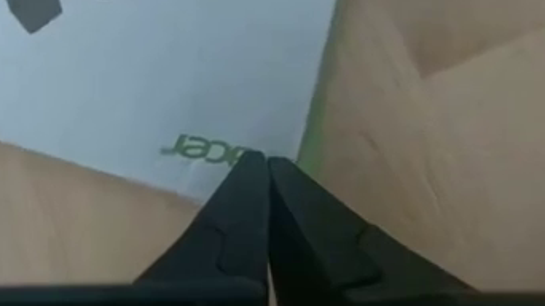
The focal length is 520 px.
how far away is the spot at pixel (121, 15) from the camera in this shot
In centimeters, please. 9.6
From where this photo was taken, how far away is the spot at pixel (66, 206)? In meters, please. 0.104
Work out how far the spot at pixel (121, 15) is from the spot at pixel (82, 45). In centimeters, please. 1.0
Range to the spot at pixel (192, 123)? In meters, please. 0.099
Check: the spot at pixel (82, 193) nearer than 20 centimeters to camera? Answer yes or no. yes
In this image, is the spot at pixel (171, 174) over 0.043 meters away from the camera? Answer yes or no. yes
